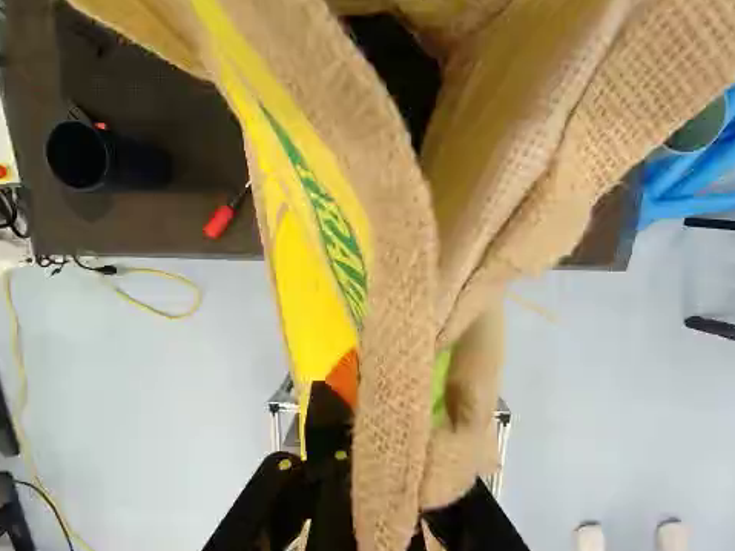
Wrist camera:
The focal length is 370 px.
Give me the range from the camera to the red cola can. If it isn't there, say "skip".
skip
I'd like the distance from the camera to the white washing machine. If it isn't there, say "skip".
skip
